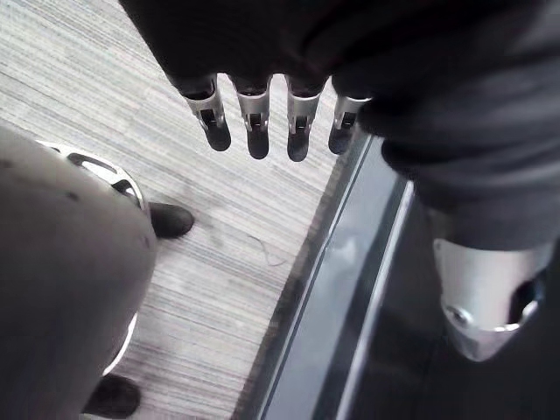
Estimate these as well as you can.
Which object has the greater depth, the spot at pixel (468, 171) or the spot at pixel (135, 350)?
The spot at pixel (135, 350).
Which object has the greater depth, the spot at pixel (523, 248) or the spot at pixel (357, 398)?
The spot at pixel (357, 398).
Which object has the greater depth, the spot at pixel (331, 302) or the spot at pixel (412, 107)?
The spot at pixel (331, 302).
Depth of the spot at pixel (143, 349) from the viewer? Round it.
51 centimeters.
Measure the straight-line distance from the spot at pixel (357, 398) to the spot at pixel (135, 350). Round it.
42 centimeters.
